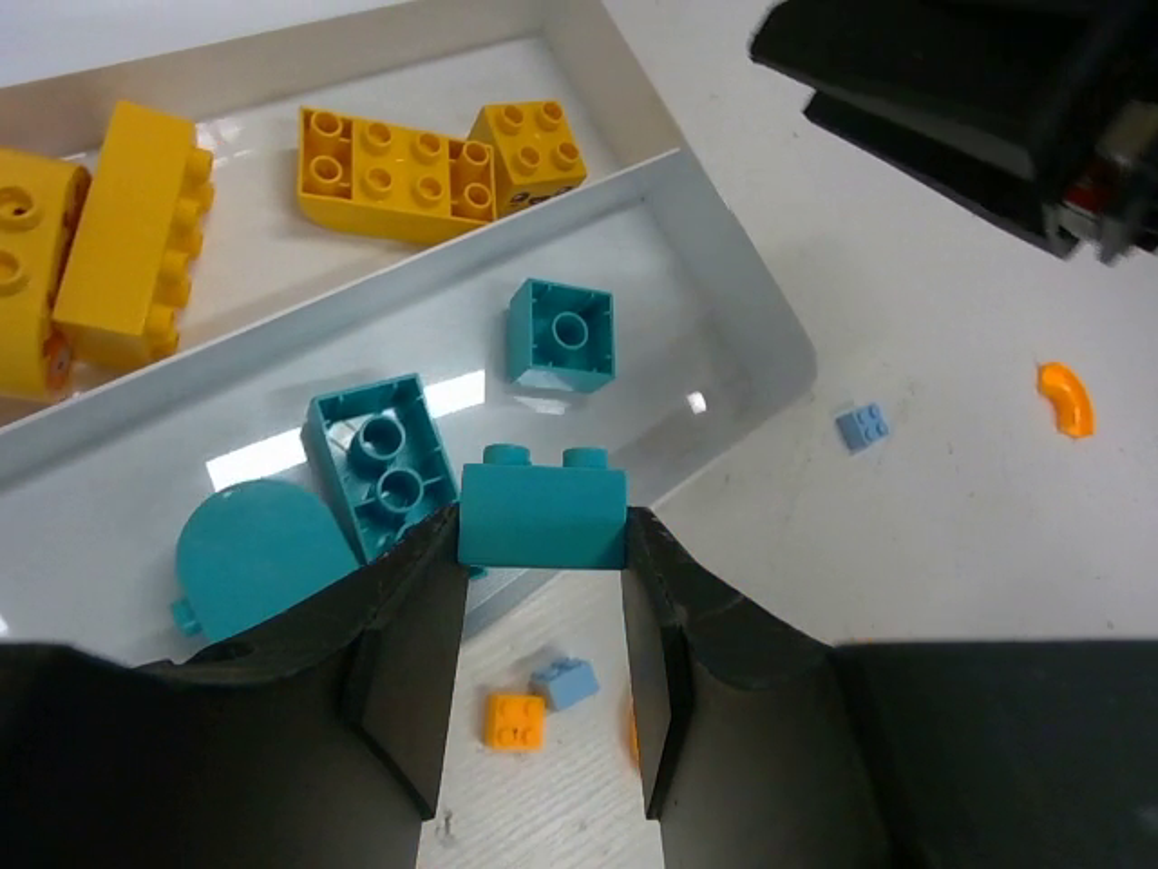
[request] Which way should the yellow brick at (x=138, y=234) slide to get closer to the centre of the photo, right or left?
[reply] Right.
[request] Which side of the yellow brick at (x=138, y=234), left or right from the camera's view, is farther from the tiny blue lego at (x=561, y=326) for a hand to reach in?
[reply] Left.
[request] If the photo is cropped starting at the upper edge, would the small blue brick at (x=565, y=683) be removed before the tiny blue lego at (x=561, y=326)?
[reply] No.
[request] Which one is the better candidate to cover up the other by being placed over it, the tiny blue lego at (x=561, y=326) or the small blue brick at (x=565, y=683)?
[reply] The tiny blue lego.
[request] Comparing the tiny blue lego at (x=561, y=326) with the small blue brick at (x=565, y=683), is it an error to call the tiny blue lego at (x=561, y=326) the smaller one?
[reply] Yes.
